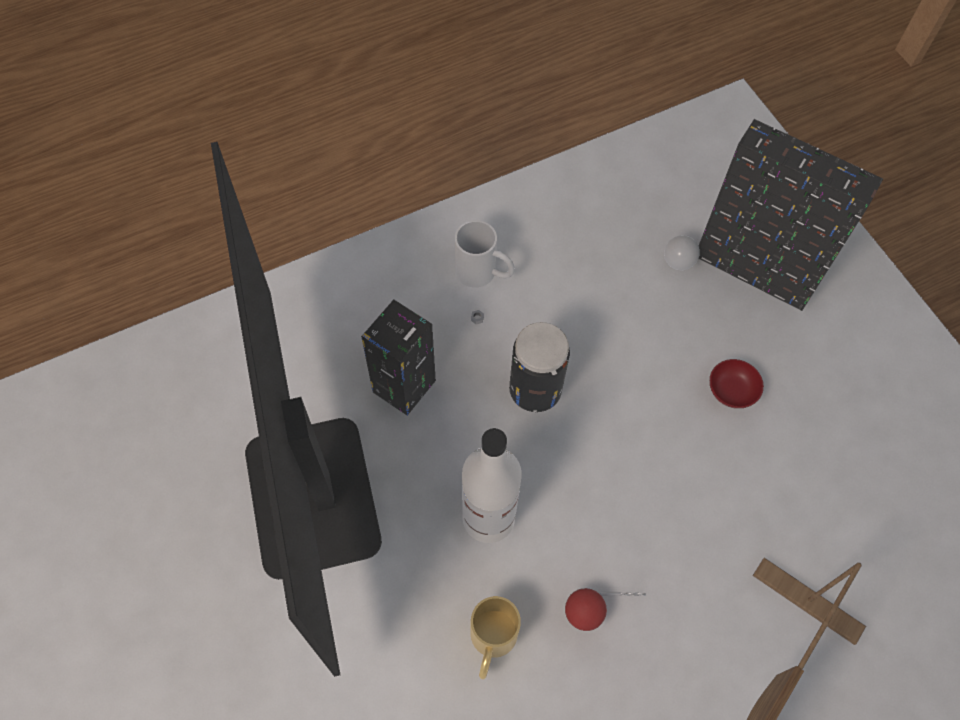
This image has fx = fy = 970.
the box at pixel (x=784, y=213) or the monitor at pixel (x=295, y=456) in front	the monitor
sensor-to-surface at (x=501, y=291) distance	1.58 meters
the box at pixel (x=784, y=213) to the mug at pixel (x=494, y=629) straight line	0.72 meters
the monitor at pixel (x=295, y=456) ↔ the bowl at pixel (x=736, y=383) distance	0.70 meters
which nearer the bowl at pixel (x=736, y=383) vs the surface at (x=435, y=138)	the bowl at pixel (x=736, y=383)
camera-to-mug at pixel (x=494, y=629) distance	1.33 meters
